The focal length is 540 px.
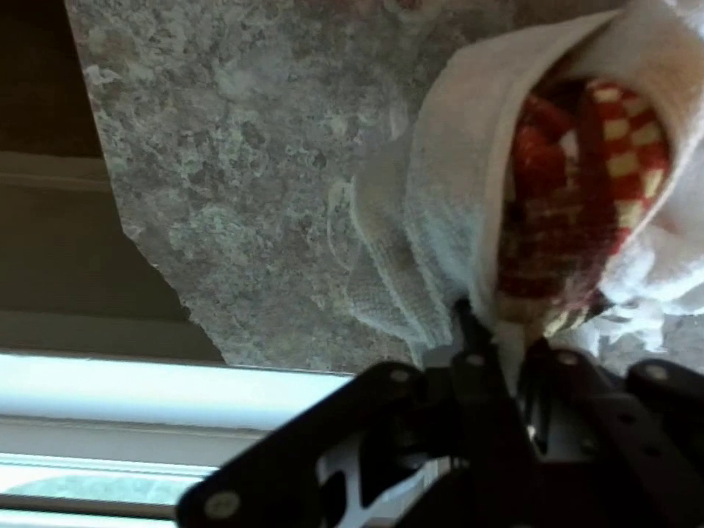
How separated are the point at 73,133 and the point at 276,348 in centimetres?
70.4

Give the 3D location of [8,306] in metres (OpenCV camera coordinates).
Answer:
(-0.386, 0.048, 0.644)

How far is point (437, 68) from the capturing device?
0.962 feet

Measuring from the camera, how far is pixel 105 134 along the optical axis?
339 millimetres

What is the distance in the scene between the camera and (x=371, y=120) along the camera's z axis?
314 mm

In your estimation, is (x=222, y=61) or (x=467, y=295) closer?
(x=467, y=295)

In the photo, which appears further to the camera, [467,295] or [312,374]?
[312,374]

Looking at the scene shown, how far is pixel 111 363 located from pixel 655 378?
0.50m

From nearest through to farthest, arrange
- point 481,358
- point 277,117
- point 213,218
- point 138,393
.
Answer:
point 481,358 → point 277,117 → point 213,218 → point 138,393

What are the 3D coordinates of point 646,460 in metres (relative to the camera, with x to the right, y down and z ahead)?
(0.047, 0.032, 0.083)

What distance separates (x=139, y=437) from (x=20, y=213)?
46.4 centimetres

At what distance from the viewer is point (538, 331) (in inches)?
5.53

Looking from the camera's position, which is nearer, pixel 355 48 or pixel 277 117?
pixel 355 48

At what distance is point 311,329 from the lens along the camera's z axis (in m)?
0.41

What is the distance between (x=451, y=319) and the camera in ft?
0.53

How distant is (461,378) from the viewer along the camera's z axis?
0.12 meters

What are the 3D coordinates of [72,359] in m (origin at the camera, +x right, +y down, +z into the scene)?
(-0.257, 0.089, 0.522)

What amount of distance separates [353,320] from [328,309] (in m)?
0.02

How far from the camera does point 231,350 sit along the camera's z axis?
1.418 feet

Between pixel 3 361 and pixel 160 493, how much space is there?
7.53 inches

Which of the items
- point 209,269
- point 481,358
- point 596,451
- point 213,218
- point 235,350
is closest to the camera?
point 596,451

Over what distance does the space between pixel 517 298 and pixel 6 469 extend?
578mm

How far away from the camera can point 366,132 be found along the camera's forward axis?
12.55 inches
